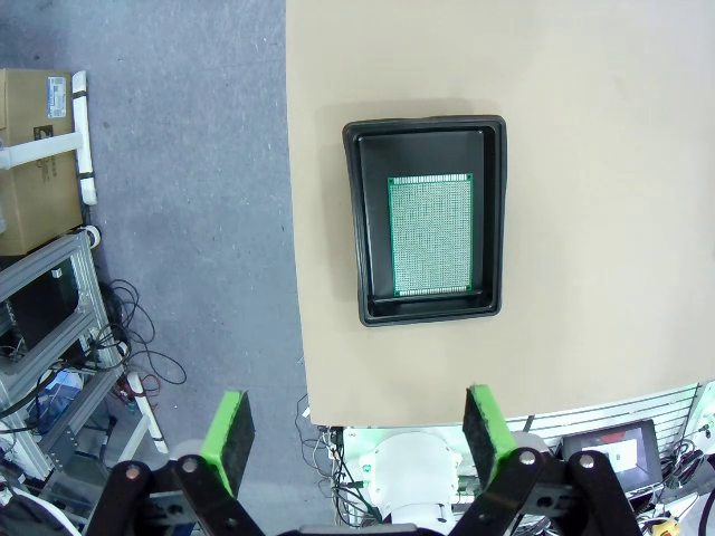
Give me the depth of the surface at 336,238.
0.385 meters
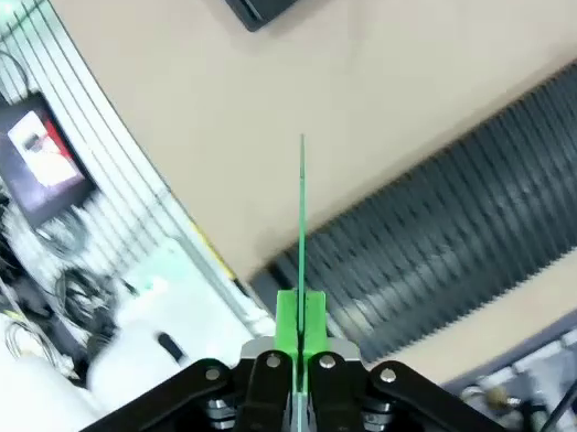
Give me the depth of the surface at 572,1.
0.306 meters
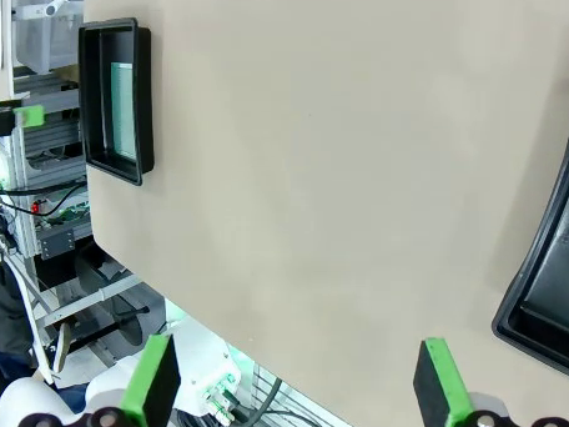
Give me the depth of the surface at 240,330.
0.494 meters
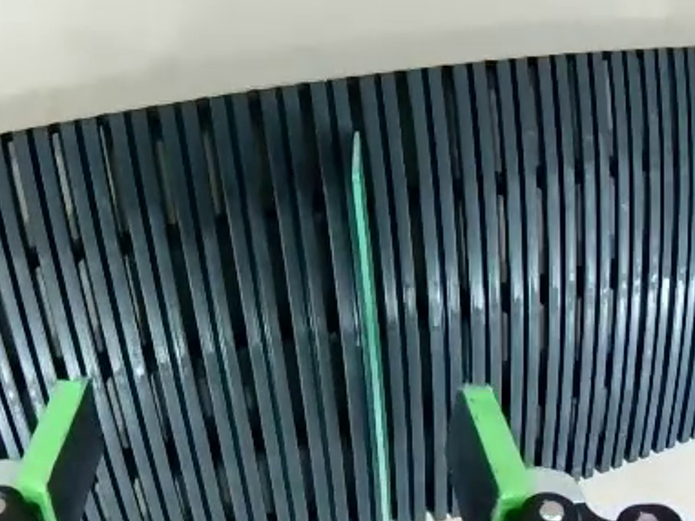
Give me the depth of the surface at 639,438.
0.271 meters
